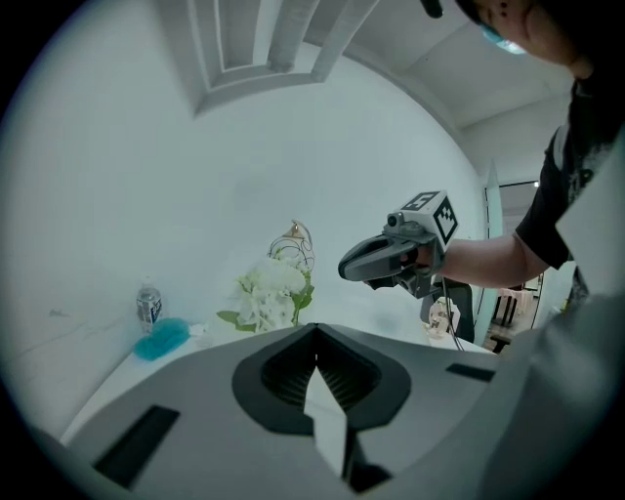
- Please tell me the depth of the spot at <229, 329> as seen from the camera.
- Roughly 14.4 centimeters.
- Please tell me the depth of the spot at <296, 306> as seen from the camera.
- Roughly 16.5 centimeters.
- Please tell me the depth of the spot at <407, 191> as seen from the camera.
- Roughly 72.2 centimeters.
- Please tell me the depth of the spot at <379, 207> as seen from the camera.
- Roughly 65.4 centimeters.
- Please tell me the depth of the spot at <412, 168> as seen from the camera.
- Roughly 73.8 centimeters.
- Please tell me the depth of the spot at <447, 208> as seen from the camera.
- Roughly 16.9 centimeters.
